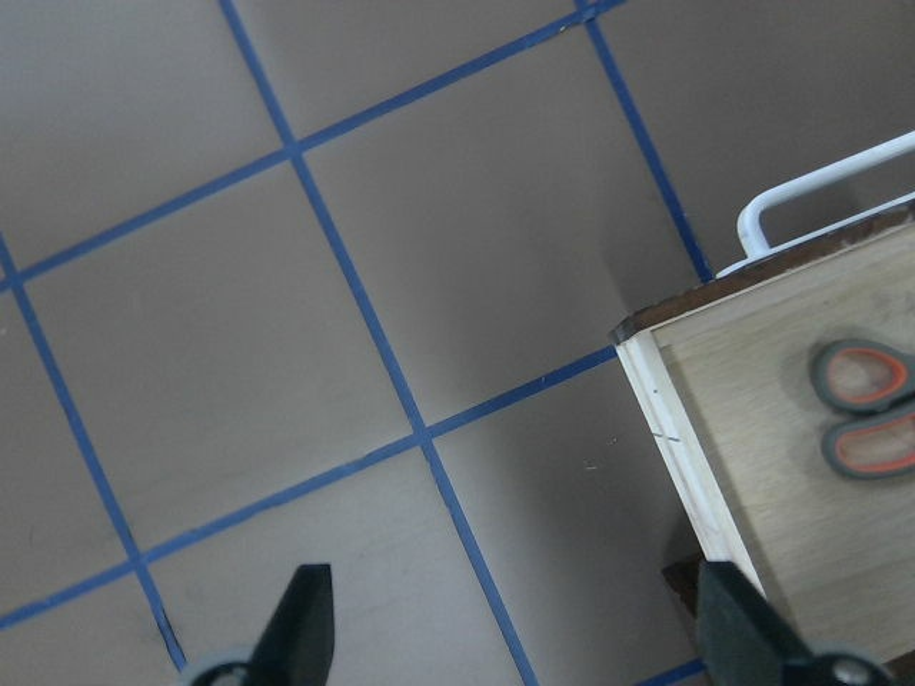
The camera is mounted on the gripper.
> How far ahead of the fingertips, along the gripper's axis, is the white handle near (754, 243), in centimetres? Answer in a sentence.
The along-axis distance from the fingertips to the white handle near (754, 243) works out to 19.6 centimetres.
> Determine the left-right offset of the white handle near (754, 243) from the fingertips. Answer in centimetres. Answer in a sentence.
The left/right gap between the gripper fingers and the white handle near (754, 243) measures 14.1 centimetres right.
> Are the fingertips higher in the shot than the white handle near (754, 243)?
No.
